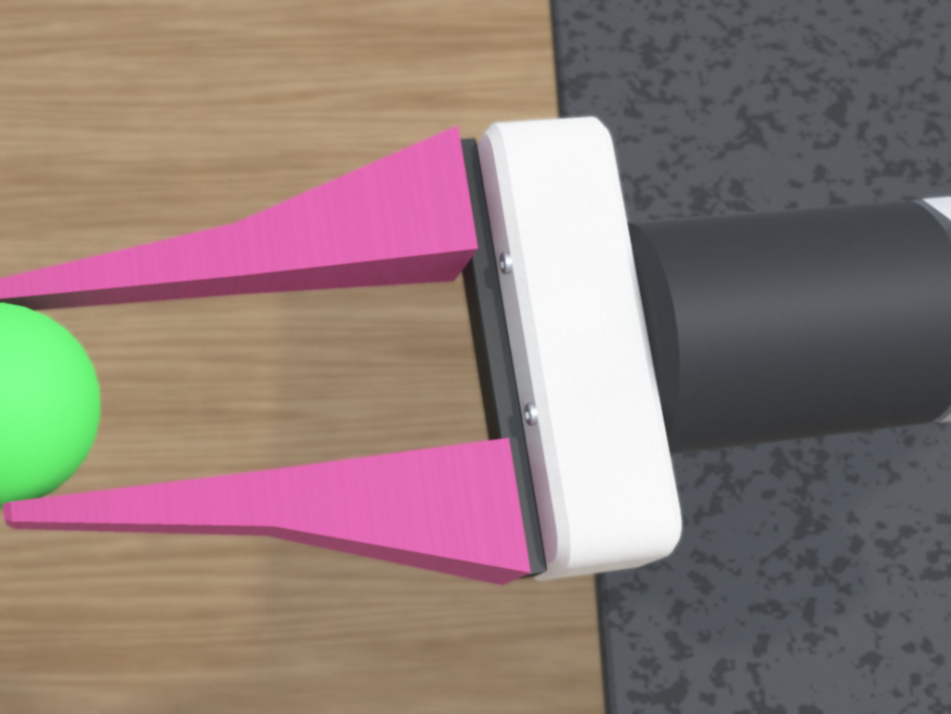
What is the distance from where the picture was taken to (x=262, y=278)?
34.5cm

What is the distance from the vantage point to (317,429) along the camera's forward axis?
1.40m

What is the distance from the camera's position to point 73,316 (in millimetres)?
1474

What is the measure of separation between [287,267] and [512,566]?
8.0 cm

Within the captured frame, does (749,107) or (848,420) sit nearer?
(848,420)

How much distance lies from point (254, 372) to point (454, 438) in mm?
195

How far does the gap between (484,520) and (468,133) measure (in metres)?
1.31

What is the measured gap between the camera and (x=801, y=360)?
347 mm

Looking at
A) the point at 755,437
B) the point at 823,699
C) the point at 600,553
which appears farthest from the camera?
the point at 823,699

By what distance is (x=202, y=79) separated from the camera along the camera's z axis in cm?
166.2

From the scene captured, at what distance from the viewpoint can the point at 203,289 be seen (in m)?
0.35

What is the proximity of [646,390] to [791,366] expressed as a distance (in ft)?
0.11

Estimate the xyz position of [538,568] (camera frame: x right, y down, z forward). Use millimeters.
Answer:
(13, 45, 342)

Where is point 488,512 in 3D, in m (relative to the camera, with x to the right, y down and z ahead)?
(0.003, 0.033, 0.335)

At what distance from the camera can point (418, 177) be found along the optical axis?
351 mm

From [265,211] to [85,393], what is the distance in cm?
5.6

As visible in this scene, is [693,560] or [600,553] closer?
[600,553]

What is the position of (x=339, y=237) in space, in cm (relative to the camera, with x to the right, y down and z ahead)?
(-3.0, -2.6, 34.5)

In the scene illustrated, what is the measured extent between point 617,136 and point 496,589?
2.056 ft

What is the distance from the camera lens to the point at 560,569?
1.113 ft

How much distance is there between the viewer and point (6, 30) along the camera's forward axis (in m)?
1.71

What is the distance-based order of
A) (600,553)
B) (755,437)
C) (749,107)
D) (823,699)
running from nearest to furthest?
(600,553) < (755,437) < (823,699) < (749,107)

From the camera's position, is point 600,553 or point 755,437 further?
point 755,437
